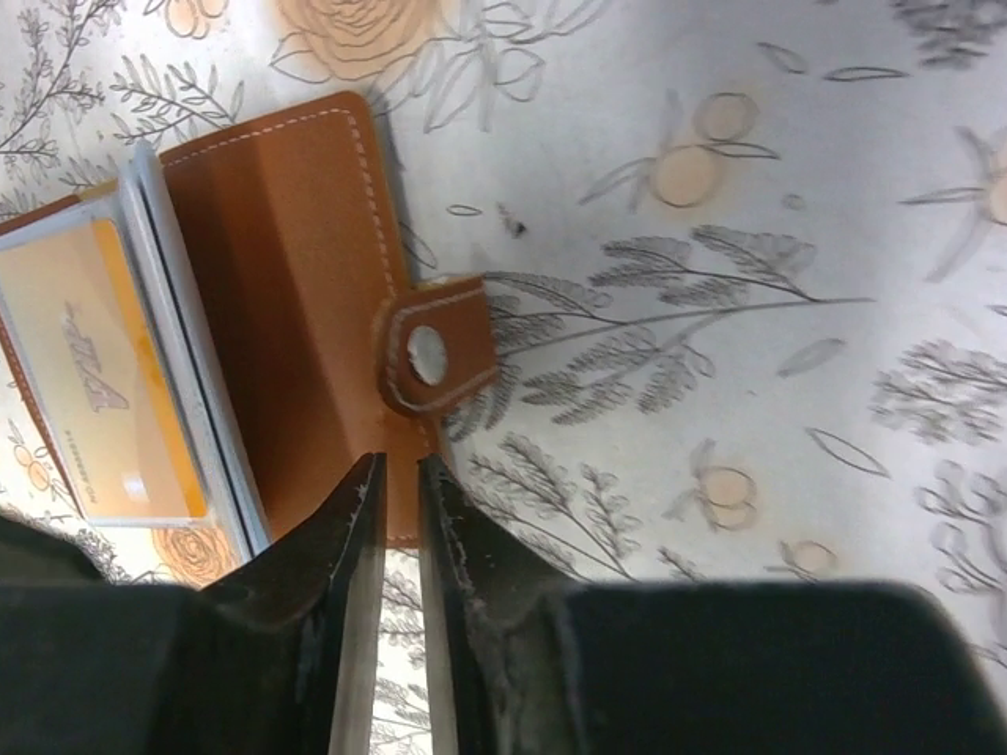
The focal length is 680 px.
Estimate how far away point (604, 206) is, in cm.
12.7
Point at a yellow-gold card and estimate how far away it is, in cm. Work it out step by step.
Location: (71, 305)
Edges: (44, 228), (144, 525)
Apparent size = sqrt((144 - 44)**2 + (525 - 228)**2) = 313 px
Actual size ~ 8.2 cm
Distance = focal length * actual size / apparent size = 680 * 8.2 / 313 = 17.8 cm
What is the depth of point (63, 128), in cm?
18.8
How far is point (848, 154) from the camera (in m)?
0.11
